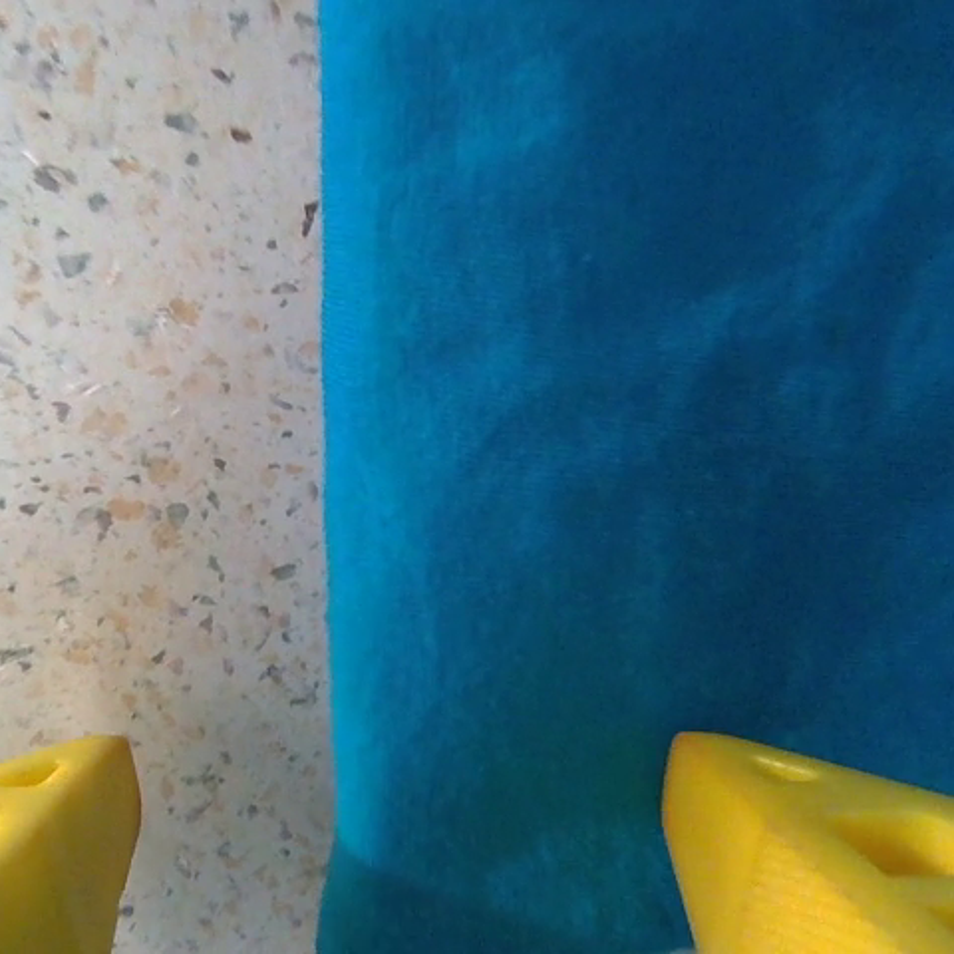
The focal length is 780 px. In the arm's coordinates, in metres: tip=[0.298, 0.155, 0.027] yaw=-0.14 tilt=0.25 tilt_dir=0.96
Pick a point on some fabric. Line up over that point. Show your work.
Fabric: pixel (674, 259)
Spot straight below the gripper: (400, 774)
Offset right in the image ≈ 0.029 m
Offset up in the image ≈ 0.059 m
Image right, in the arm's axes = (cos(yaw), sin(yaw)) = (cos(-0.14), sin(-0.14)) = (0.990, -0.140)
Image up, in the arm's axes = (-sin(yaw), cos(yaw)) = (0.140, 0.990)
Move = offset right * image right + offset up * image up = 0.029 * (0.990, -0.140) + 0.059 * (0.140, 0.990) = (0.037, 0.054) m
Target = tip + move = (0.298, 0.155) + (0.037, 0.054) = (0.335, 0.209) m
Length of the move = sqrt(0.037^2 + 0.054^2) = 0.065 m
Lined up to begin with (within 0.02 m)? 0.065 >= 0.02, so no
